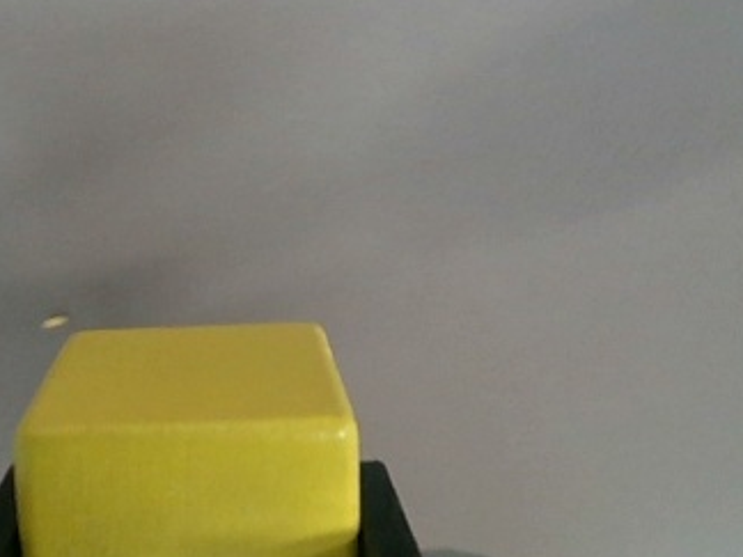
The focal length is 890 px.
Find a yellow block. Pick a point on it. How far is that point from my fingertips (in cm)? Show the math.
Where the fingertips would meet: at (199, 503), depth: about 16.4 cm
Yellow block: at (189, 457), depth: about 12.3 cm
Forward = object depth - fingertip depth = 12.3 - 16.4 = -4.1 cm
Right of the fingertips: about 0.1 cm
Down from the fingertips: about -2.1 cm
Total distance = sqrt(forward^2 + right^2 + down^2) = sqrt((-4.1)^2 + 0.1^2 + (-2.1)^2) = 4.6 cm
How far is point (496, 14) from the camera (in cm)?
26.7
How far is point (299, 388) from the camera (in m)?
0.138
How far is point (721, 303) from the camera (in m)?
0.303
